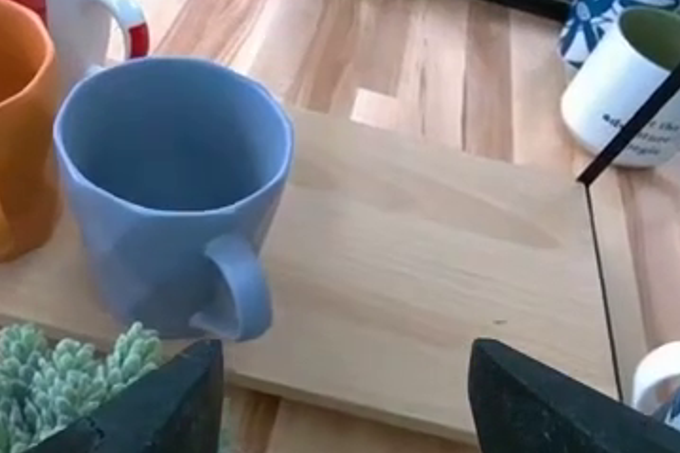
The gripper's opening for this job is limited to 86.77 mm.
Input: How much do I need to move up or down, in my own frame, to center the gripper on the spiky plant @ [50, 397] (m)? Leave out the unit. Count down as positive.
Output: +0.046
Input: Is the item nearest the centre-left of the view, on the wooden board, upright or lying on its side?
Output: It is standing upright.
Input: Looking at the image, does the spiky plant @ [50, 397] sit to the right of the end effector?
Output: nope
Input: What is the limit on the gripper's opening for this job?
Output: 86.77 mm
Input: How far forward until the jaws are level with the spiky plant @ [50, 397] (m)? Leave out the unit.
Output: 0.062
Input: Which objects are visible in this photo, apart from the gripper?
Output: Several mugs, a succulent-like plant, a wooden board and a wooden surface
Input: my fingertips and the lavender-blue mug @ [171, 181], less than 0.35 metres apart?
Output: yep
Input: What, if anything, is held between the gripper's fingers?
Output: Nothing
